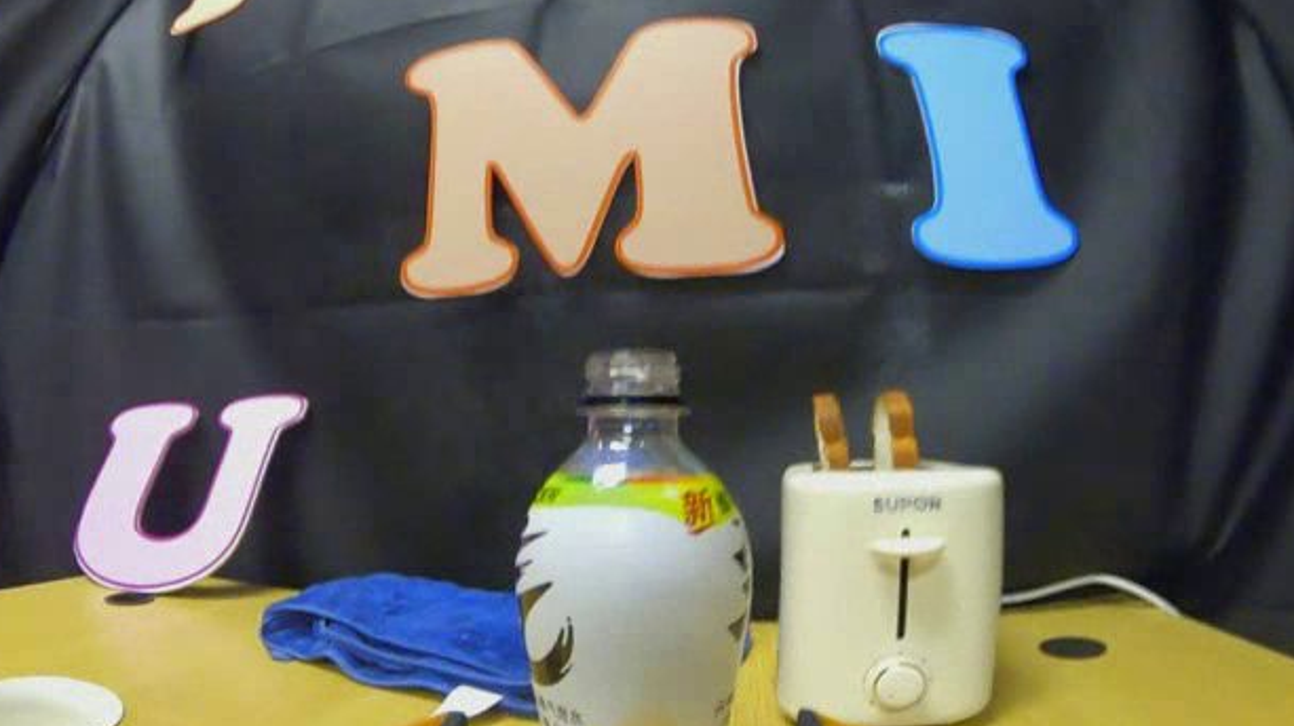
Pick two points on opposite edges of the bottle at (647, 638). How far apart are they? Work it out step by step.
True span ≈ 5.9 cm
Edges: (526, 638), (748, 638)
Apparent span = 748 - 526 = 222 px
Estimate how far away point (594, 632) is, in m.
0.160
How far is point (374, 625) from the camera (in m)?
0.462
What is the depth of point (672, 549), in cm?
16.0
